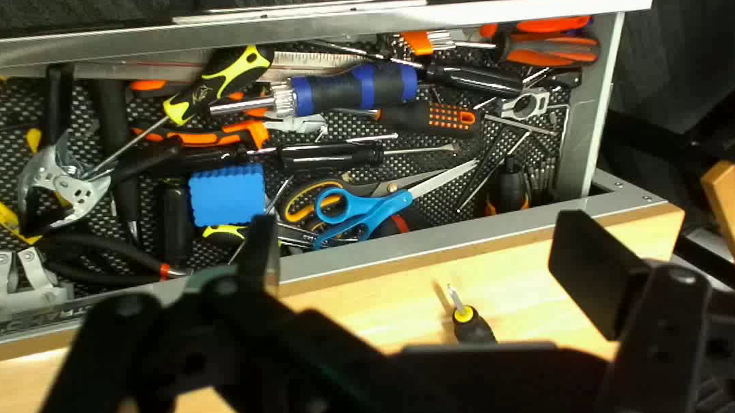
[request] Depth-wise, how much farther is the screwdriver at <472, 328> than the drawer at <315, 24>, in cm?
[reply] around 8.8 cm
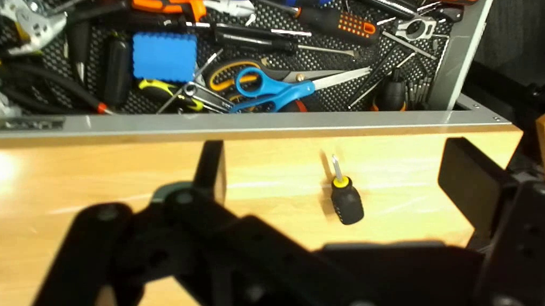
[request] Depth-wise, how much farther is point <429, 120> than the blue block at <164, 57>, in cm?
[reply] around 8.6 cm
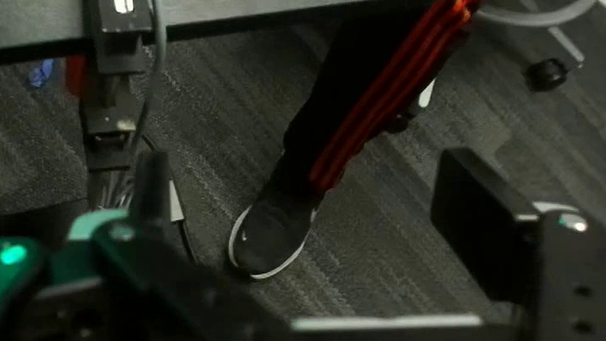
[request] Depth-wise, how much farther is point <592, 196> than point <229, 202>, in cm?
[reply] around 35.0 cm
